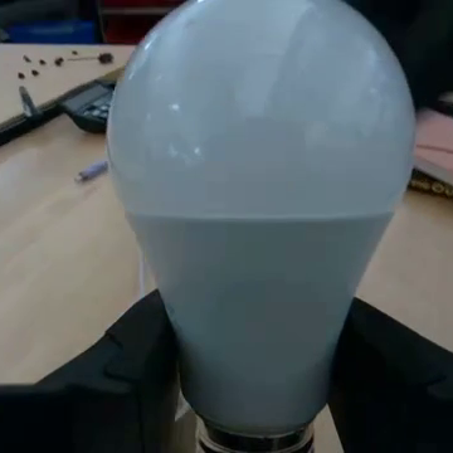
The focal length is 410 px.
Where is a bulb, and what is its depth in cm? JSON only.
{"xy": [262, 125], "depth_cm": 6.1}
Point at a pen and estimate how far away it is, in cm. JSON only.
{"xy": [97, 169], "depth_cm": 48.0}
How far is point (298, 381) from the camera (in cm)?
8.1
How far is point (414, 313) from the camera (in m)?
0.279
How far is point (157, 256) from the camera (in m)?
0.075
